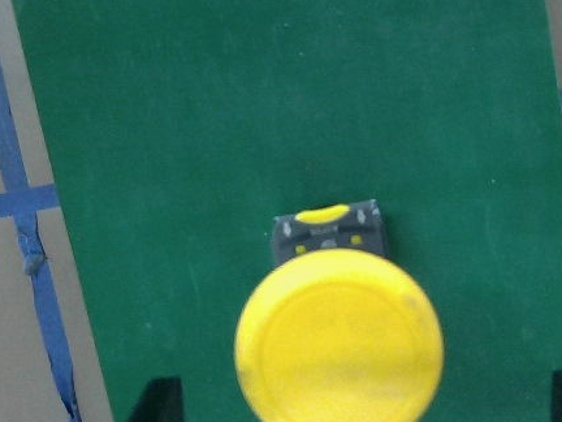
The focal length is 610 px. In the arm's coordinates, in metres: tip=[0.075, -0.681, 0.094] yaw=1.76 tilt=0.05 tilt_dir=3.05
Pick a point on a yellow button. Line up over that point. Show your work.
Yellow button: pixel (340, 344)
Going straight down, the gripper lands at: (363, 387)
Offset right in the image ≈ -0.007 m
Offset up in the image ≈ 0.018 m
Image right, in the arm's axes = (cos(yaw), sin(yaw)) = (cos(1.76), sin(1.76)) = (-0.188, 0.982)
Image up, in the arm's axes = (-sin(yaw), cos(yaw)) = (-0.982, -0.188)
Move = offset right × image right + offset up × image up = -0.007 × (-0.188, 0.982) + 0.018 × (-0.982, -0.188) = (-0.016, -0.010) m
Goal = tip + move = (0.075, -0.681) + (-0.016, -0.010) = (0.059, -0.691) m
Distance to move = √((-0.016)² + (-0.010)²) = 0.019 m
Already lined up (within 0.02 m)? 0.019 < 0.02, so yes
